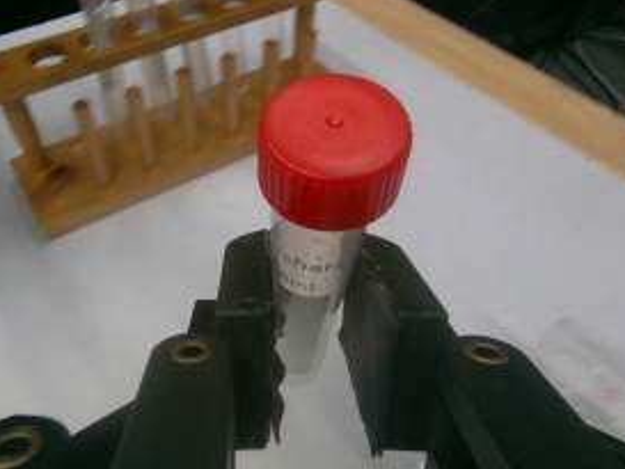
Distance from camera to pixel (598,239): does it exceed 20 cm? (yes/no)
yes

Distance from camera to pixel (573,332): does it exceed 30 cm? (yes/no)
no

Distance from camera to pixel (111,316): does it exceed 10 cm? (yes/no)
yes

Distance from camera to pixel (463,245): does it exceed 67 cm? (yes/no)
no

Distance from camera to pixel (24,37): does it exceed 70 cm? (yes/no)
no

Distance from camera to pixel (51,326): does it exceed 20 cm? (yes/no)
yes

